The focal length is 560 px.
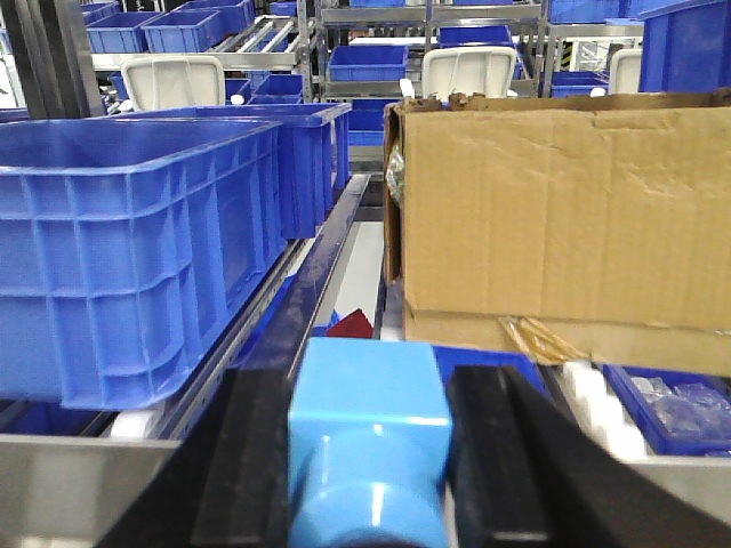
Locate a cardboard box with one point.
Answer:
(560, 218)

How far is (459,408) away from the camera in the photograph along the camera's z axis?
0.10 metres

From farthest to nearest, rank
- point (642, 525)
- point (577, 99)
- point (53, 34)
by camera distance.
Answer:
point (53, 34) > point (577, 99) > point (642, 525)

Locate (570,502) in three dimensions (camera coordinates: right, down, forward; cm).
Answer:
(2.7, 3.3, 7.6)

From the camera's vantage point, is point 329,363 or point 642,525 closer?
point 642,525

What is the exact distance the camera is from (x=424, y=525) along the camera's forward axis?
0.09 metres

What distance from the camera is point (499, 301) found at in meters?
0.44

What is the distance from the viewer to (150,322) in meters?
0.38

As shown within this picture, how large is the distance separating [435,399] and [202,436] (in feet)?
0.14

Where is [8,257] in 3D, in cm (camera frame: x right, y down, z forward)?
(-22.1, 0.1, 34.9)

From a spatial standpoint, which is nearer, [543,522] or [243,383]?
[543,522]

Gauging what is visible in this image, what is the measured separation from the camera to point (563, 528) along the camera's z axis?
0.258 ft

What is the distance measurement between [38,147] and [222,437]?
764 millimetres

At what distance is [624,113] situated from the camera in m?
0.39

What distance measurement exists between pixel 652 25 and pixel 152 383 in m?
1.02

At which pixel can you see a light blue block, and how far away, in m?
[368,417], 0.102 m

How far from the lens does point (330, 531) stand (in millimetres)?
87

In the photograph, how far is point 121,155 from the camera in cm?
75.1

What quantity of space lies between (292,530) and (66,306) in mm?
320
